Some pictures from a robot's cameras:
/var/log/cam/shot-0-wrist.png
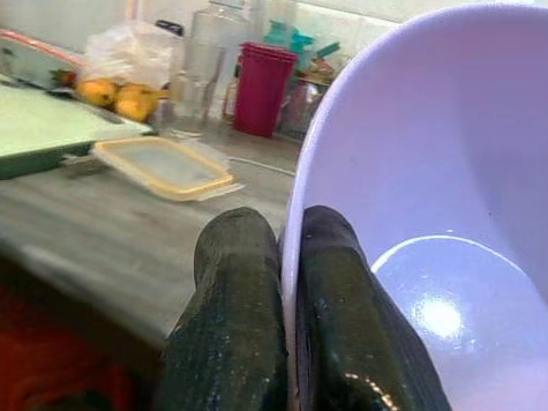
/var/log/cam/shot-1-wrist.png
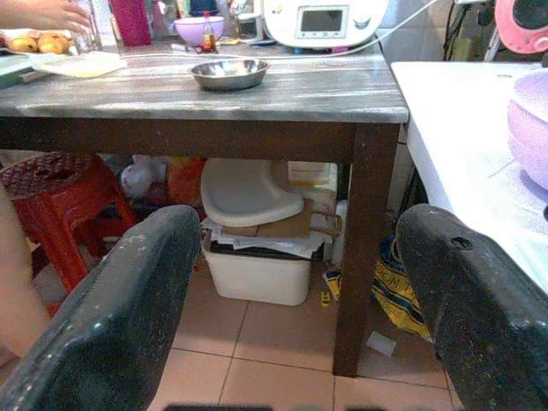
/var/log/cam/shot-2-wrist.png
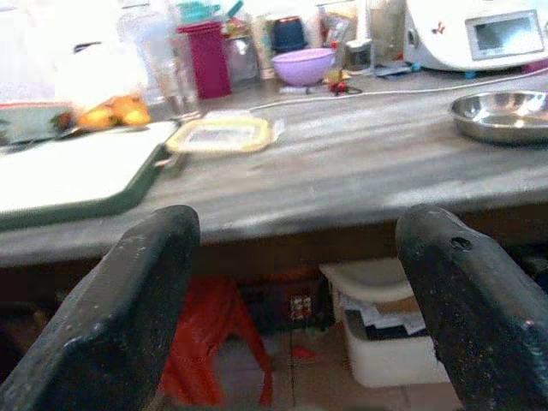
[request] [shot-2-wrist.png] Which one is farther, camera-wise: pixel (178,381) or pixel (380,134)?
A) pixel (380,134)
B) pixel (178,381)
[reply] B)
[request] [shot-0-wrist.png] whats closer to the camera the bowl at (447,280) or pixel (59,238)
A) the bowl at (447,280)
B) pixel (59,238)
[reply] A)
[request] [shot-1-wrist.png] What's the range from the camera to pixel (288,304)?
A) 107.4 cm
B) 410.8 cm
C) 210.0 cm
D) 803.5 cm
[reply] A)
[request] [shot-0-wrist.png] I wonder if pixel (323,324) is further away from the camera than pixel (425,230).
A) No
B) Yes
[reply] A)
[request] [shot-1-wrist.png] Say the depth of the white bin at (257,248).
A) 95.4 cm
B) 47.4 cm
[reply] A)
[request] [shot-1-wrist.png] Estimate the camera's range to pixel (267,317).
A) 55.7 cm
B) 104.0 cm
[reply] B)
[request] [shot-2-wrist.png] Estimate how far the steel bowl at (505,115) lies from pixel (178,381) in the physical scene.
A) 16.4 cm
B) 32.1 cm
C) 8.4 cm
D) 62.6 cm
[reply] D)
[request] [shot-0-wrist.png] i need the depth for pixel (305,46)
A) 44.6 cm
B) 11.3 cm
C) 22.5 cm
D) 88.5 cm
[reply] D)
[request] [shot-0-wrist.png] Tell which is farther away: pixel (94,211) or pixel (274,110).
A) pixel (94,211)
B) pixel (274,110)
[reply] B)
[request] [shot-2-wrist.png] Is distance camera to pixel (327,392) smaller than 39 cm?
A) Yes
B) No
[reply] B)
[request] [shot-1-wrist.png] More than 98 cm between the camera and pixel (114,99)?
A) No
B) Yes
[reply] A)
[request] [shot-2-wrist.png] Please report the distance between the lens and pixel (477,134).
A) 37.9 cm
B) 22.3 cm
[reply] A)
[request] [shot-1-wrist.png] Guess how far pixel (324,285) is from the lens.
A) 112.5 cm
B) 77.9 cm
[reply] A)
